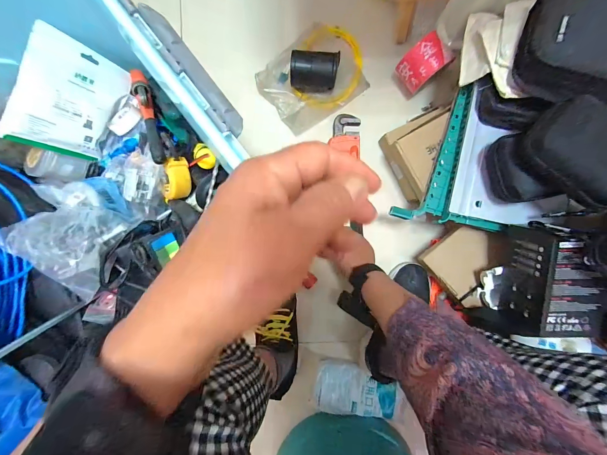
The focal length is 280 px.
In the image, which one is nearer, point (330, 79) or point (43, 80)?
point (43, 80)

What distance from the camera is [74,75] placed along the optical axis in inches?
15.97

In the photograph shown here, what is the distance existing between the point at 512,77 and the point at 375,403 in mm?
624

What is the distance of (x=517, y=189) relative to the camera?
417 mm

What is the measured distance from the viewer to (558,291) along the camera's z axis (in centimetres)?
37.7

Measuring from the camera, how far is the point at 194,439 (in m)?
0.194

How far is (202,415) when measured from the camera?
209 mm

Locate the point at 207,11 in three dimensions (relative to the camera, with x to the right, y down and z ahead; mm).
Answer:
(-249, -557, 723)

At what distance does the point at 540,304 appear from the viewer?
0.388m

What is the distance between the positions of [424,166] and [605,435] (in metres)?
0.401

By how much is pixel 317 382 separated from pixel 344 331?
11.6 cm

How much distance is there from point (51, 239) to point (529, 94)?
2.212 ft

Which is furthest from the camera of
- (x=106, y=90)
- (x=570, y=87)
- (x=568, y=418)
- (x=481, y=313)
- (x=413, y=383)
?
(x=481, y=313)

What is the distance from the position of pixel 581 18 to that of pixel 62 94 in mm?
717

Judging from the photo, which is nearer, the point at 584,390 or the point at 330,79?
the point at 584,390

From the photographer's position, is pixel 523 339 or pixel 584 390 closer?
pixel 584 390

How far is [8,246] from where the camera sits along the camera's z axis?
378 mm

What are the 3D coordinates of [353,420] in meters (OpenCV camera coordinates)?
(0.104, 0.400, 0.579)

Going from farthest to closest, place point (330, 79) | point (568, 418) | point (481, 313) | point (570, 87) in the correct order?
point (330, 79), point (481, 313), point (570, 87), point (568, 418)

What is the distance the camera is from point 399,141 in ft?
1.669

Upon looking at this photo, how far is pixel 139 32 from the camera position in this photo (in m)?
0.260

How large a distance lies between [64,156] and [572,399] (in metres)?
0.694

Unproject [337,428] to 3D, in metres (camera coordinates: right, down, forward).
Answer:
(0.071, 0.411, 0.573)
